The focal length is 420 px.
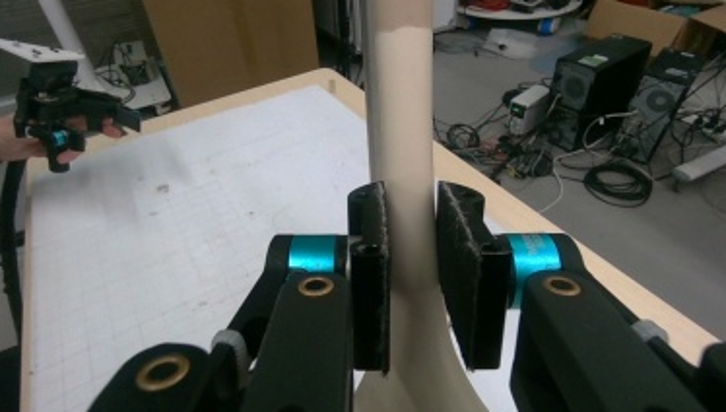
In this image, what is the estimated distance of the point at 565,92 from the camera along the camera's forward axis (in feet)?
5.276

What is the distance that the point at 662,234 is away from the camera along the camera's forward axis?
4.480 feet

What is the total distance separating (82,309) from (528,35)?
9.259ft

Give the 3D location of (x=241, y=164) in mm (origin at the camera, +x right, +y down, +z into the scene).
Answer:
(-186, -64, 651)

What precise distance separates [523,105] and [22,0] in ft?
8.773

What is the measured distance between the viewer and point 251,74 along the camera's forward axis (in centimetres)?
213.8

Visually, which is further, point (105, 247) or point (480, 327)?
point (105, 247)

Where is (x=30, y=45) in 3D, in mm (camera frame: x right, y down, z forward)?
(-393, -189, 498)

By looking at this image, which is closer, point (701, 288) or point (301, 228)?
point (301, 228)

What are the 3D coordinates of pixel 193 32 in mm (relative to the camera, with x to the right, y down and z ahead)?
(-775, -795, 1923)

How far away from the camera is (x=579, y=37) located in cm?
259.3

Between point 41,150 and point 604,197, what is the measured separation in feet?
5.298

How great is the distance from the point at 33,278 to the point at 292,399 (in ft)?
1.958

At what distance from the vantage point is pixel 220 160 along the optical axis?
2.169 ft

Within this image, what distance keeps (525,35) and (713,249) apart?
1.783 metres

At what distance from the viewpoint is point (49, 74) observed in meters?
0.502

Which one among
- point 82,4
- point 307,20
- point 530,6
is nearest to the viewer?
point 307,20

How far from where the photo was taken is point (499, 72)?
7.525 ft

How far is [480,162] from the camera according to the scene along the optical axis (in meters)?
1.697

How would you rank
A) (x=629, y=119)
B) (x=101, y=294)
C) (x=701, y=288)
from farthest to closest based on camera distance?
(x=629, y=119)
(x=701, y=288)
(x=101, y=294)

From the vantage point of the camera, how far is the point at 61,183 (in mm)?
644

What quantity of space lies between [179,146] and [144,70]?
73.51 inches

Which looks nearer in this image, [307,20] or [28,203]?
[28,203]
